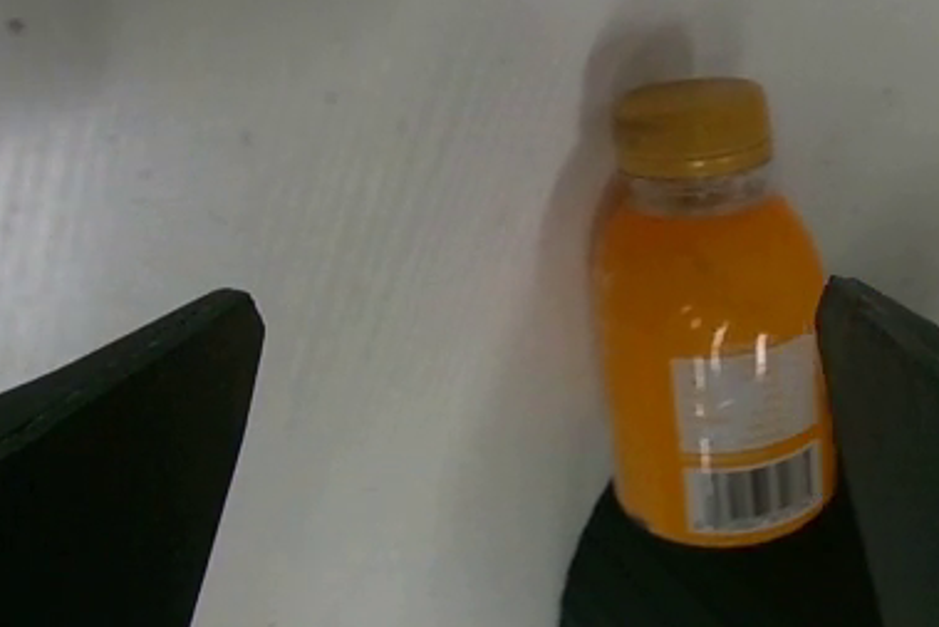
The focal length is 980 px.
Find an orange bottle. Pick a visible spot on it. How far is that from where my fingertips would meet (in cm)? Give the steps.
Where the fingertips would meet: at (535, 310), depth ≈ 14.9 cm
Orange bottle: at (704, 261), depth ≈ 23.8 cm
Forward = object depth − fingertip depth = 23.8 − 14.9 = 8.9 cm
Right of the fingertips ≈ 3.8 cm
Down from the fingertips ≈ 0.0 cm
Distance = √(forward² + right² + down²) = √(8.9² + 3.8² + 0.0²) = 9.7 cm
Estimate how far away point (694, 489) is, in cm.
25.0
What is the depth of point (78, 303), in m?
0.195
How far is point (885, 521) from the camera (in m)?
0.120
